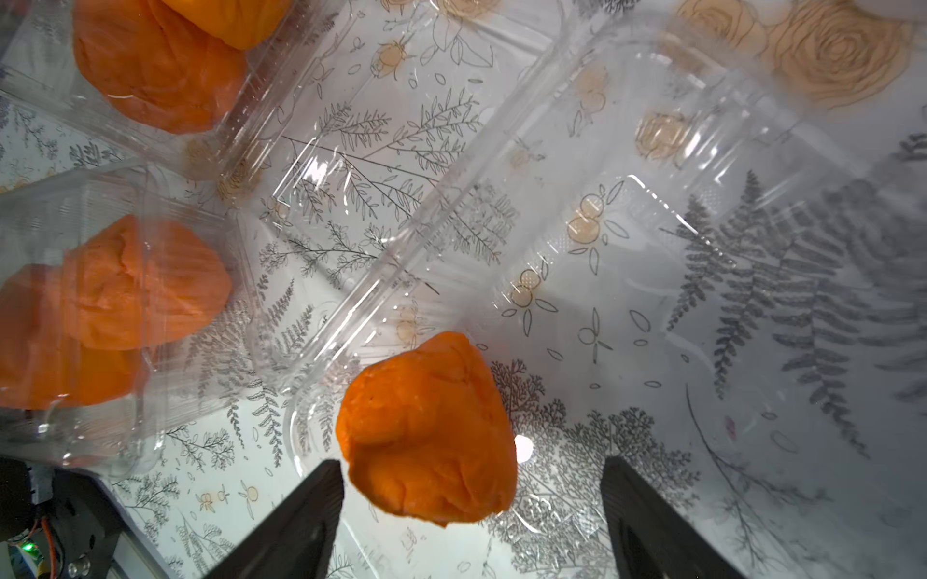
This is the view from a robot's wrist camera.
Input: my fingertips and the container at <98, 387>, less than 10 centimeters apart? Yes or no?
Output: No
